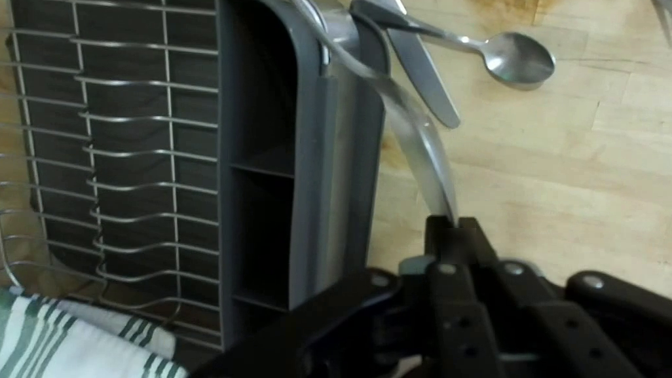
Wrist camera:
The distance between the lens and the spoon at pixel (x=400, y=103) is 0.177 m.
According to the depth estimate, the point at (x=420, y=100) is 0.400 m from the camera.
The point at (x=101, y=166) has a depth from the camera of 0.475 m.
